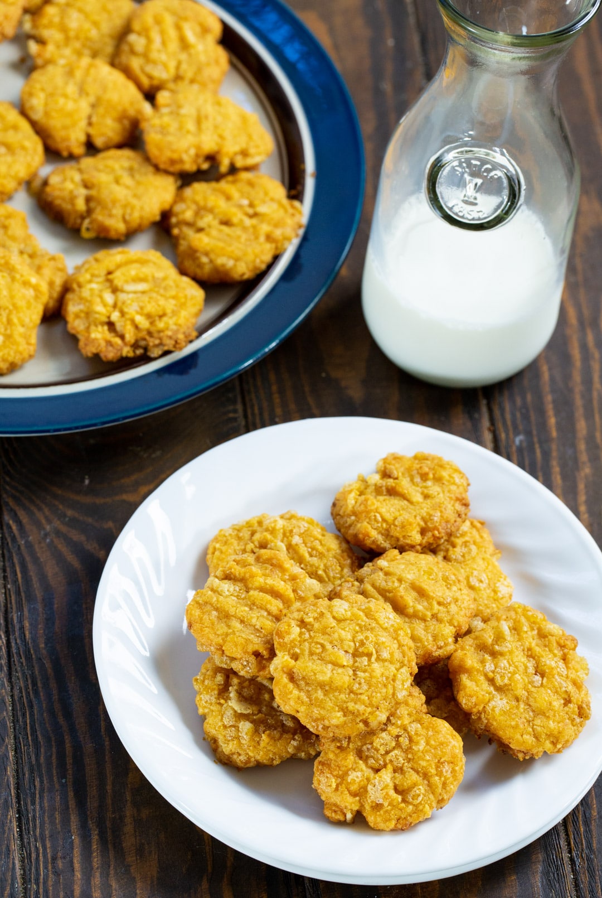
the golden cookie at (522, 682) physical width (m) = 0.056
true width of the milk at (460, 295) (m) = 0.086
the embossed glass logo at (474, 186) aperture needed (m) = 0.041
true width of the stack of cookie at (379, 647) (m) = 0.155
